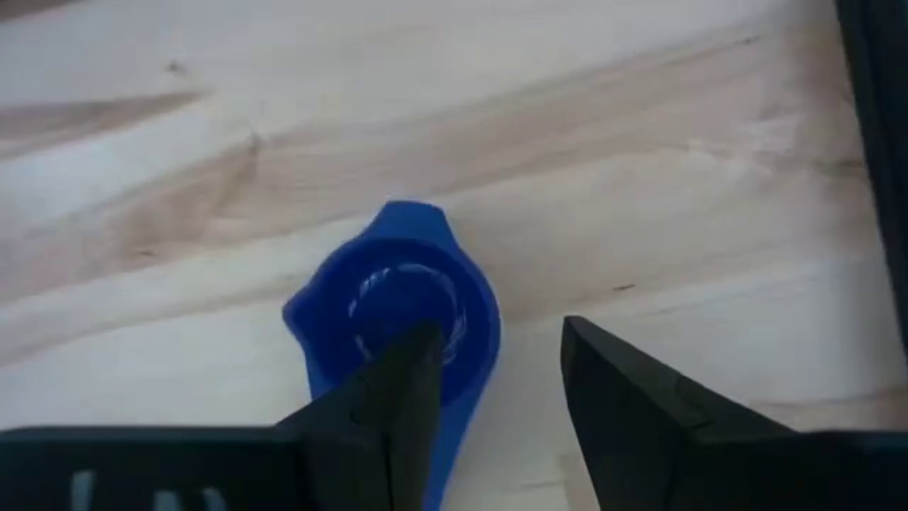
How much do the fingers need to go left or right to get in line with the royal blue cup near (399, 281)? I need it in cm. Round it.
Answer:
left: 3
